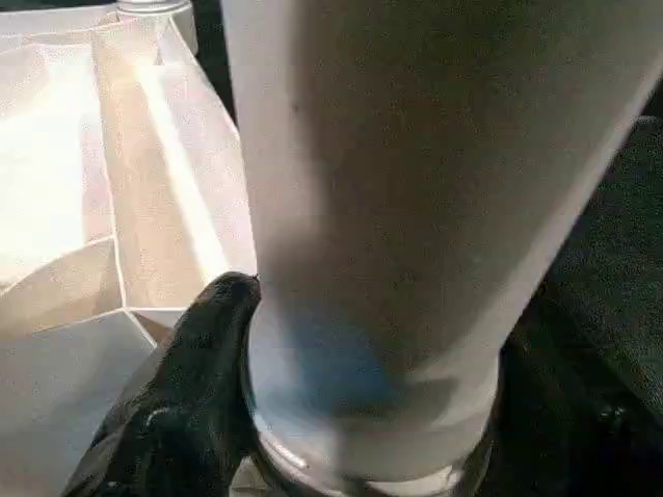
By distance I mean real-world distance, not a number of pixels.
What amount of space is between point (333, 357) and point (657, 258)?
21.8cm

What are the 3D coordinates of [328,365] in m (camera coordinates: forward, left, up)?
(0.064, 0.000, -0.018)

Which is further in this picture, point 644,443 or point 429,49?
point 644,443

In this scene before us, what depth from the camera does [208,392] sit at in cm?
6.5

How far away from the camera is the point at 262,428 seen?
8.0 cm

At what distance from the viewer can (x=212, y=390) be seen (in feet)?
0.215

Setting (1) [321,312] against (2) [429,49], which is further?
(1) [321,312]

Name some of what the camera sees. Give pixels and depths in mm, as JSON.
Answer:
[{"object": "tube", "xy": [394, 206], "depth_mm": 46}]

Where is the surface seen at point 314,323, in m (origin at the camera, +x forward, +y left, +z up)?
(0.060, 0.003, -0.011)

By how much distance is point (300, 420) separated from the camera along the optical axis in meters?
0.075

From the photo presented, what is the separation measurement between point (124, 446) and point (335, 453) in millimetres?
37

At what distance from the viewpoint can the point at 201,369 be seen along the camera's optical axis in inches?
2.66

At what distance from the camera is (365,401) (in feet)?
0.223

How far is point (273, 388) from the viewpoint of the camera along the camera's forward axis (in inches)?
2.90

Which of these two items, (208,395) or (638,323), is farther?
(638,323)

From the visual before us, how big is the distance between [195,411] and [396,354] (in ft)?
0.102

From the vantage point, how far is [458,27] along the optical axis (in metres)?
0.035

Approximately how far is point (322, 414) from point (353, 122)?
5.2 centimetres
